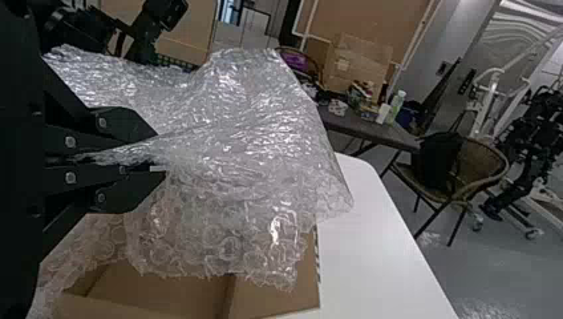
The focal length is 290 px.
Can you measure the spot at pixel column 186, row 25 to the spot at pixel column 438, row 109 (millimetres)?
Estimated: 3524 mm.
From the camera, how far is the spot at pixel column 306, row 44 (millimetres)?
It's about 3185 mm away.
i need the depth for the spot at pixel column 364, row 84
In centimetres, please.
The spot at pixel column 364, row 84 sits about 173.3 cm away.
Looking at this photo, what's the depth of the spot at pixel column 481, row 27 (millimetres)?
About 3732 mm from the camera.
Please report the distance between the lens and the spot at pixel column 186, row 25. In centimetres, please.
It's about 274.4 cm away.
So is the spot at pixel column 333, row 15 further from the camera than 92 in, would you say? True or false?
true
